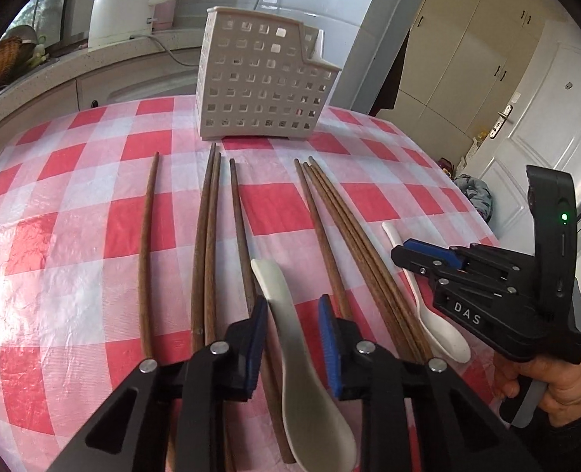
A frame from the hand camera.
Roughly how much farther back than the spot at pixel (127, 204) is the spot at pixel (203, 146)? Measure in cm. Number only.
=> 7
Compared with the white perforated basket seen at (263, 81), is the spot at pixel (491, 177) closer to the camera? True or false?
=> False.
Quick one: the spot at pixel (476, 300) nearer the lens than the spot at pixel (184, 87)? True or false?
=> True.
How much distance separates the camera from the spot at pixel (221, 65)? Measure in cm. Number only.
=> 18
